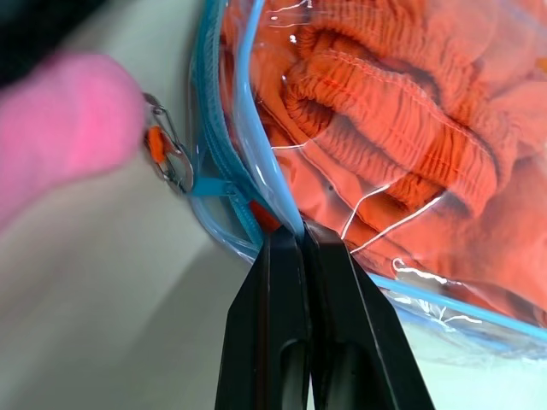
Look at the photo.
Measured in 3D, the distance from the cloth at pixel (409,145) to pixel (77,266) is 11.4 cm.
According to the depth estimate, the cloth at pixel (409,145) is 11.7 cm from the camera.
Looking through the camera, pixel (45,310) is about 9.4 cm away.
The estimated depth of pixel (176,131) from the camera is 10.7 cm.
